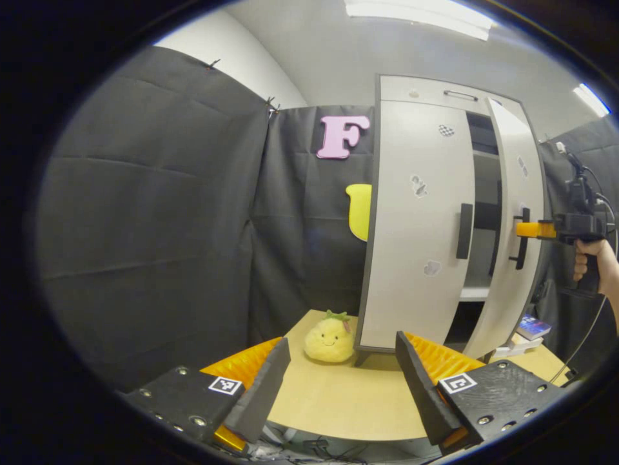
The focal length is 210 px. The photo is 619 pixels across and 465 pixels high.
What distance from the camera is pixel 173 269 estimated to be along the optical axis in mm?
623

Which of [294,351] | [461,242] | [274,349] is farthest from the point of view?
[294,351]

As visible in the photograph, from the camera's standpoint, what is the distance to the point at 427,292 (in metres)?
0.420

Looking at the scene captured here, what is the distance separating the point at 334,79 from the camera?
1848mm

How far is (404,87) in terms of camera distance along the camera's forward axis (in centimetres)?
40.4

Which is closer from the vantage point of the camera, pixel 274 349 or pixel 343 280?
pixel 274 349

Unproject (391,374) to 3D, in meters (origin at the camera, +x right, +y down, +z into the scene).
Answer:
(0.244, 0.534, 0.482)

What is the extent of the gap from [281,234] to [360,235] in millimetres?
382

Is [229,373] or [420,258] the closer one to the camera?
[229,373]

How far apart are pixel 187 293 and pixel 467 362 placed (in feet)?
2.769

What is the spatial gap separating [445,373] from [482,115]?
668 mm

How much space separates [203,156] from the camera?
28.60 inches

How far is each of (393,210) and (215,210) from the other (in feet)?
2.300

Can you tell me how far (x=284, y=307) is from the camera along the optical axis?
3.394 feet

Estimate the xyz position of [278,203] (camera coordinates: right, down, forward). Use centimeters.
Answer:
(-15.8, -16.1, 101.1)

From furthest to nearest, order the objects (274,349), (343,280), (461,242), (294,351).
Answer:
(343,280), (294,351), (461,242), (274,349)

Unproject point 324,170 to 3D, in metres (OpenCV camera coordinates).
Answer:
(0.068, -0.344, 0.970)

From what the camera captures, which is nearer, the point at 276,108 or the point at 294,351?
the point at 294,351

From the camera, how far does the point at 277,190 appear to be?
1.011 m

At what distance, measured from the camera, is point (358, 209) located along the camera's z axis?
908 mm

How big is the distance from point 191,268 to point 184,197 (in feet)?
0.992

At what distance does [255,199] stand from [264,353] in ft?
3.275

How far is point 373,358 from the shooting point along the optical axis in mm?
589
